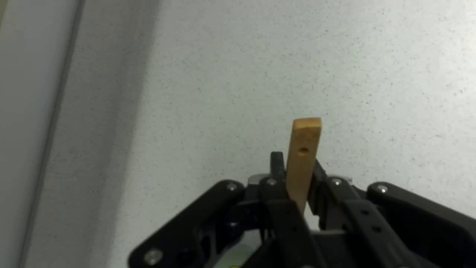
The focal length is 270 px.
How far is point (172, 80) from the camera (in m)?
0.410
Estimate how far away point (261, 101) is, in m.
0.351
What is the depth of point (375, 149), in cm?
29.3
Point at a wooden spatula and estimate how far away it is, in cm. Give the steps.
Pixel: (301, 167)
Edges: (287, 162), (314, 166)
Apparent span = sqrt((314 - 287)**2 + (166 - 162)**2) = 27 px
Real span ~ 1.3 cm
Depth = focal length * real span / apparent span = 270 * 1.3 / 27 = 13.0 cm
